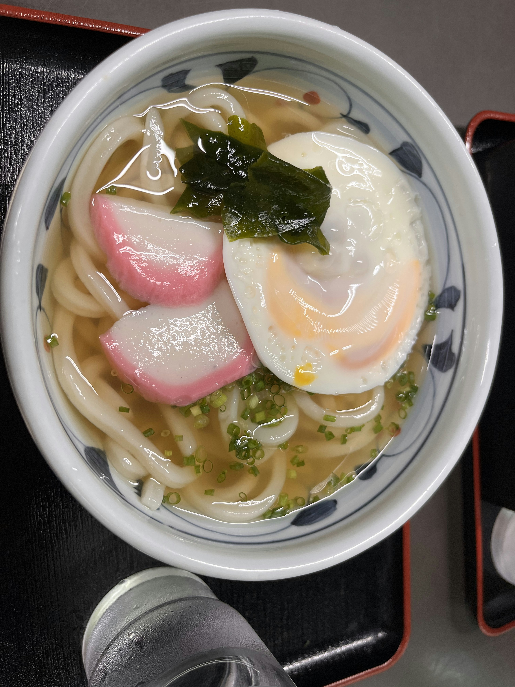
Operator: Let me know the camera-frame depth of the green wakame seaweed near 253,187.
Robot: 9.6 inches
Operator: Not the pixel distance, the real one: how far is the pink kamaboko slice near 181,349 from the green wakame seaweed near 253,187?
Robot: 2.5 inches
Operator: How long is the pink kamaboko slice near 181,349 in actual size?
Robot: 2.0 inches
